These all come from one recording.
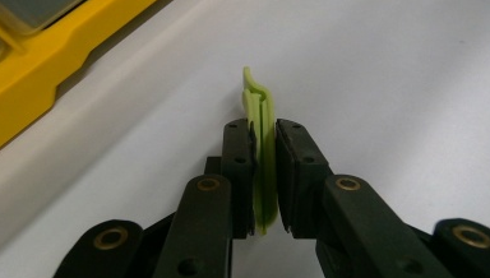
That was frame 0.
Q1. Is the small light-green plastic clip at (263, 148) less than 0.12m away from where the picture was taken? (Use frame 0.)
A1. Yes

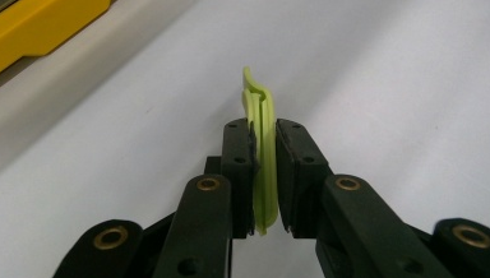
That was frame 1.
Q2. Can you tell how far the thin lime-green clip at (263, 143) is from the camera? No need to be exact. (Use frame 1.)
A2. 0.09m

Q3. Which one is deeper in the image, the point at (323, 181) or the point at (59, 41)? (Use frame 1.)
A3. The point at (59, 41)

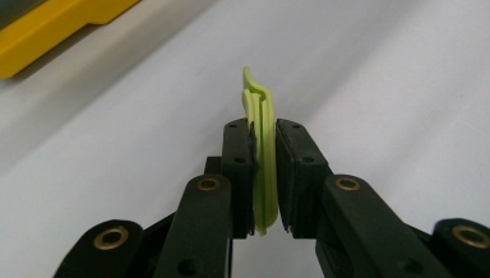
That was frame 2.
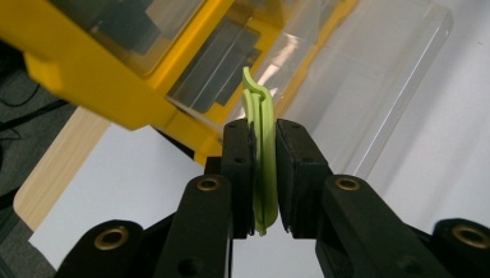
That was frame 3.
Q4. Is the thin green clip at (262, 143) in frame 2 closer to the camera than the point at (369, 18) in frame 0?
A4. Yes

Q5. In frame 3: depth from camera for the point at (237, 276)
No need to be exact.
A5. 0.31m

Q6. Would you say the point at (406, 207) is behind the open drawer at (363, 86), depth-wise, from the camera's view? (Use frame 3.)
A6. No

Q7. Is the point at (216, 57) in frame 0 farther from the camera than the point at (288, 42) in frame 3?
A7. No

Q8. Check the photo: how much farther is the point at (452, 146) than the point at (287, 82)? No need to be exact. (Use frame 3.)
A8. 0.06m

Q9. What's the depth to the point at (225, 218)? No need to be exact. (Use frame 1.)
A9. 0.06m

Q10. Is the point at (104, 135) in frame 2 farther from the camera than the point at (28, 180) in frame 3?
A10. No

